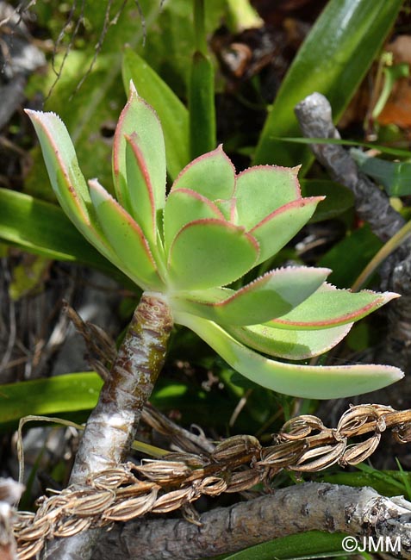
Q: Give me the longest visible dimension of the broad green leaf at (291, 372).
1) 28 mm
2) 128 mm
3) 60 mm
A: 3
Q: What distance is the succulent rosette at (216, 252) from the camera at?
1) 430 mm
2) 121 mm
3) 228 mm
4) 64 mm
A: 3
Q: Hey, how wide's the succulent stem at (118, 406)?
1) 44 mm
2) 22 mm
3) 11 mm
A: 3
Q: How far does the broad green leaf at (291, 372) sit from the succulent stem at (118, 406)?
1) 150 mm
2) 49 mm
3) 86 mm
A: 2
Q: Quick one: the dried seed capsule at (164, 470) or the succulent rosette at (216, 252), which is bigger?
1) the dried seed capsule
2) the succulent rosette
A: 2
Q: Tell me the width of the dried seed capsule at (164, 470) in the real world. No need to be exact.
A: 6 mm.
